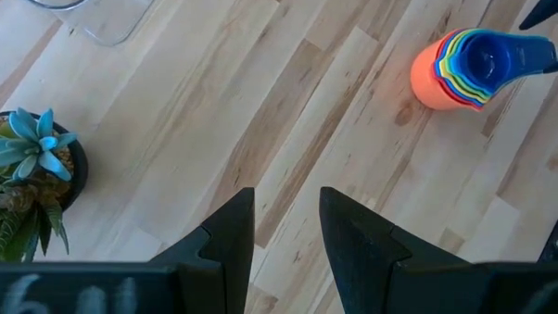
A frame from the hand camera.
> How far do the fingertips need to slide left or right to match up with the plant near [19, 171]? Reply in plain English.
About 7 inches to the left, I think.
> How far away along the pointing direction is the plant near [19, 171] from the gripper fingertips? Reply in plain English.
Estimated 4 inches.
